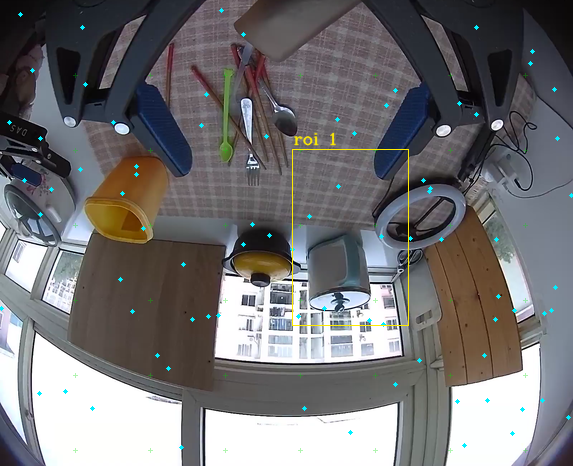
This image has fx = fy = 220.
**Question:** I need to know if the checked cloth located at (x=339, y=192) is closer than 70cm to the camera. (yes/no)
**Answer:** Yes.

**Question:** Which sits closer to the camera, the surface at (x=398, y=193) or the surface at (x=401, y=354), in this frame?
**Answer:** surface at (x=398, y=193)

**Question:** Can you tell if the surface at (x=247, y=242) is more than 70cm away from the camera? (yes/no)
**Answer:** No.

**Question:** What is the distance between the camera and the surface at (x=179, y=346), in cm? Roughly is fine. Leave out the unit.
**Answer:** 48

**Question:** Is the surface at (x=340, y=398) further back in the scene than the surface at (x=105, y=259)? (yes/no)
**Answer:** No.

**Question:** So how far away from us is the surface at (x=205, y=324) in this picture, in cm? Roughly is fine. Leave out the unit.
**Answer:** 52

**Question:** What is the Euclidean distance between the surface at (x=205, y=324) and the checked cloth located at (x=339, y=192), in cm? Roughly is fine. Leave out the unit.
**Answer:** 46

